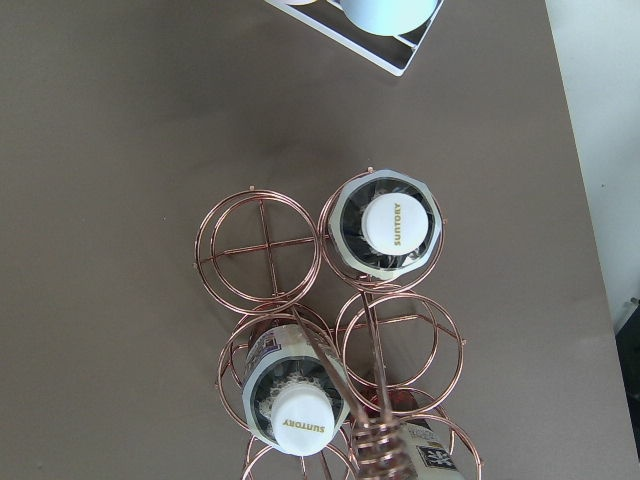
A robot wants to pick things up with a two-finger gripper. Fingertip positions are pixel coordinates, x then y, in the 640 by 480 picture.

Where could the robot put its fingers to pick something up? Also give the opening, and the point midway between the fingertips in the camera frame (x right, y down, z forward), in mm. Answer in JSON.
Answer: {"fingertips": [[442, 438], [458, 415]], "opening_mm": 25, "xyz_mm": [115, 163, 412]}

